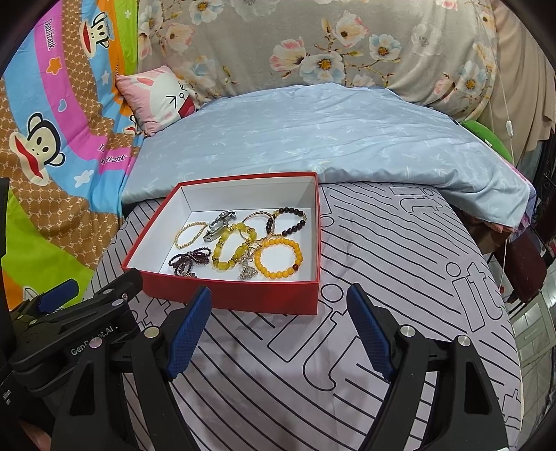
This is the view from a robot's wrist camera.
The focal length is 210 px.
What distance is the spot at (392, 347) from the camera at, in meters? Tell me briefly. About 0.065 m.
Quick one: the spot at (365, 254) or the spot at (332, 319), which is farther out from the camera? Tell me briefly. Farther: the spot at (365, 254)
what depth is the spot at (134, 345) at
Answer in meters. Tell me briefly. 0.061 m, roughly.
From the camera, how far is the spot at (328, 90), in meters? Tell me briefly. Somewhere near 0.826 m.
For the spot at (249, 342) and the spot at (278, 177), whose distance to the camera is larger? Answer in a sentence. That's the spot at (278, 177).
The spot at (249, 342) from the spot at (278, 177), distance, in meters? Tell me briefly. About 0.223 m, straight-line.
